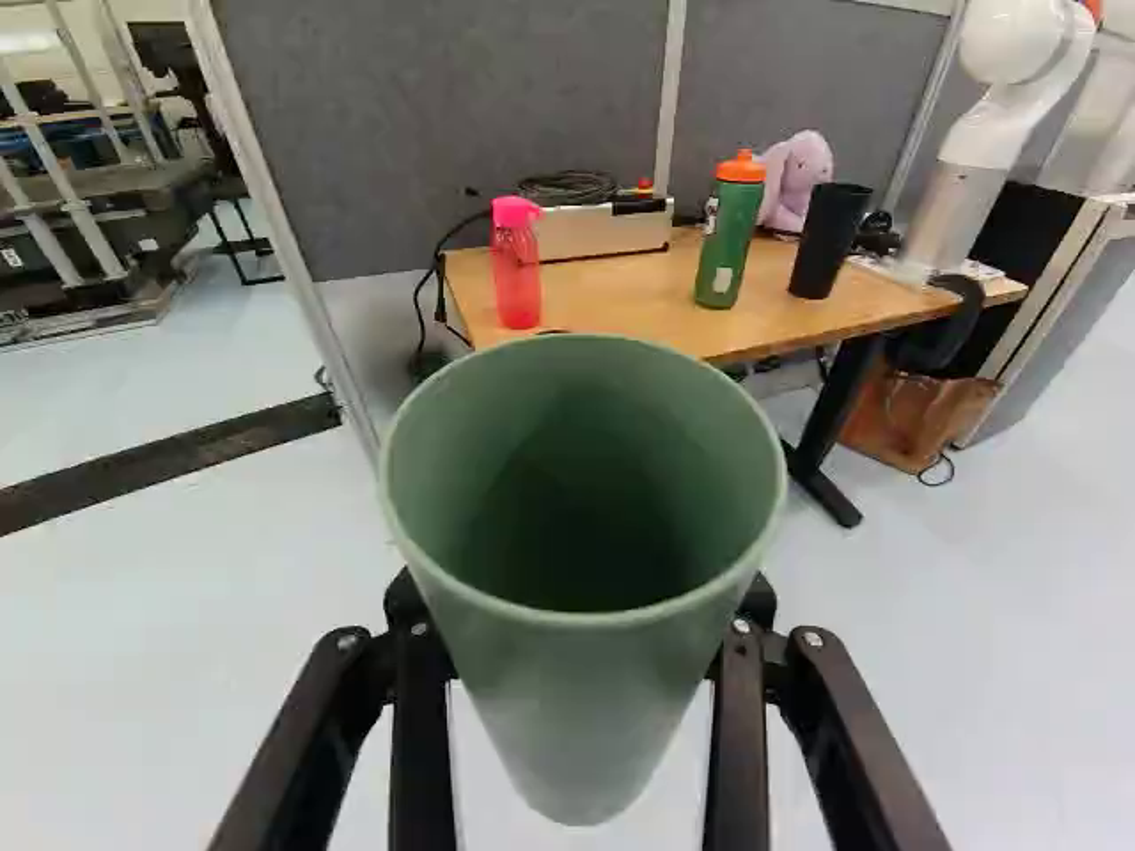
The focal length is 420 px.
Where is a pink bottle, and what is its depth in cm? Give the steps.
Position in the image: (516, 266)
Edge pixels: (490, 262), (538, 262)
Size in the image = 538 - 490 = 48 px
True size: about 6.8 cm
Depth = focal length * true size / size in the image = 420 * 6.8 / 48 = 59.5 cm
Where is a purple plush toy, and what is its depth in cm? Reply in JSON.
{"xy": [793, 176], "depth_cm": 94.3}
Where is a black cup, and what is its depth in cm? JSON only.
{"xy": [829, 245], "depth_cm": 69.5}
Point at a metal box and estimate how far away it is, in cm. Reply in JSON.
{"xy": [603, 231], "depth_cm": 89.1}
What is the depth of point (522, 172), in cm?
95.4
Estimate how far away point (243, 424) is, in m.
1.606
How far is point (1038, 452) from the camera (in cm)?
154.2
